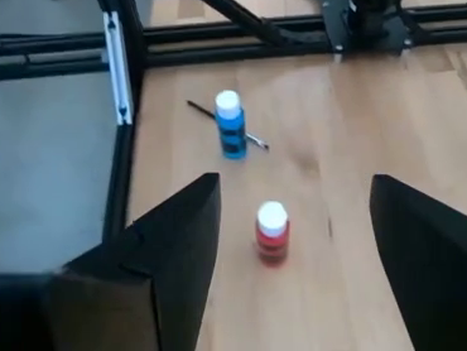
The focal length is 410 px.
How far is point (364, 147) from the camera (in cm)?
53.6
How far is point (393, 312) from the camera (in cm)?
41.2
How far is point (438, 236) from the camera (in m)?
0.072
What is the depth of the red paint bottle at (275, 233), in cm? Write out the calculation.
Physical size ≈ 2.9 cm
Opposite edges: (256, 233), (288, 233)
Apparent size = 288 - 256 = 32 px
Distance = focal length · physical size / apparent size = 410 · 2.9 / 32 = 37.2 cm
